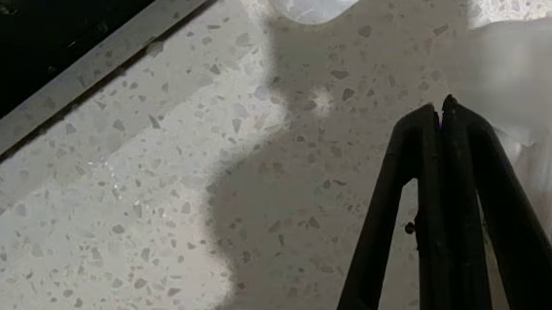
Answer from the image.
farther target (the spot at pixel (x=184, y=52), the translucent sachet at (x=543, y=83)) ... The spot at pixel (x=184, y=52)
the spot at pixel (x=290, y=36) distance from viewpoint ... 21.0 centimeters
the spot at pixel (x=187, y=113) depth ... 22.1 centimeters
the spot at pixel (x=244, y=202) camera depth ... 22.2 centimeters
distance camera to the spot at pixel (x=482, y=17) ... 19.6 centimeters
